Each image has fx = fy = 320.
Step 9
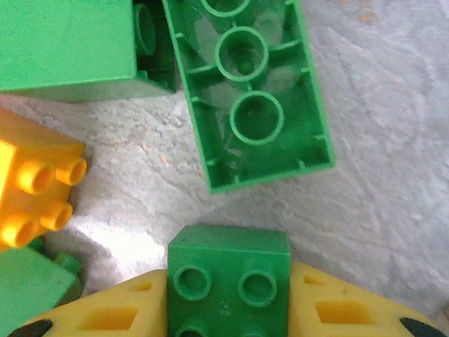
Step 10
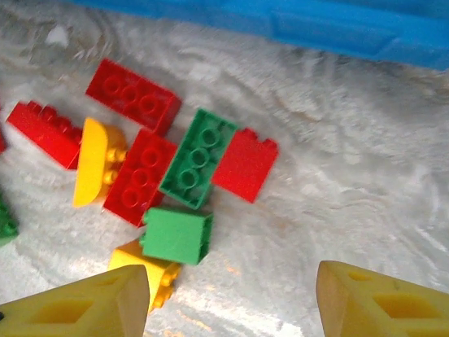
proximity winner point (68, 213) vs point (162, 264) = point (162, 264)
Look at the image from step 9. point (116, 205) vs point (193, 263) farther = point (116, 205)
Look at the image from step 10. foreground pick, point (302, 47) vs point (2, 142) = point (302, 47)
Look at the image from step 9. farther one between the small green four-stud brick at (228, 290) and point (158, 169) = point (158, 169)
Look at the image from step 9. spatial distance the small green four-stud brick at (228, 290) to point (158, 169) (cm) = 4.5
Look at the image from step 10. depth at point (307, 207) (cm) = 22.7
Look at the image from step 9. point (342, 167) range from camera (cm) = 9.8
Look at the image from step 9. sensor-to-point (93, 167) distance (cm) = 10.9
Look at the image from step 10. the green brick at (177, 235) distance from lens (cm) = 21.0
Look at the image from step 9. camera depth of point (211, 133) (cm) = 9.3
